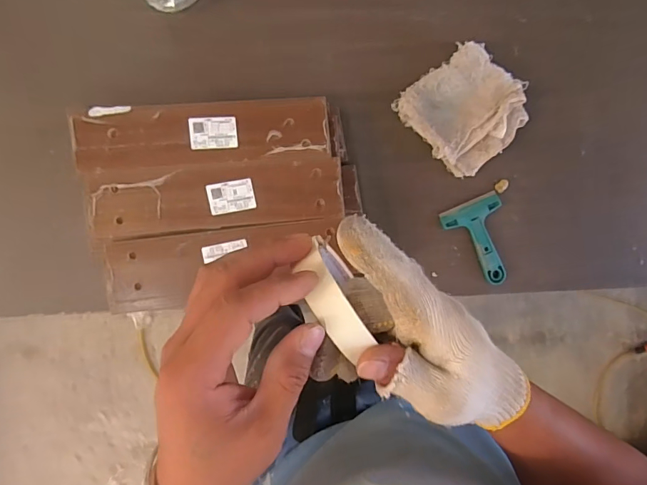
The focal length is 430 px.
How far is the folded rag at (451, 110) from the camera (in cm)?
67.0
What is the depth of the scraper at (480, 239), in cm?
70.3
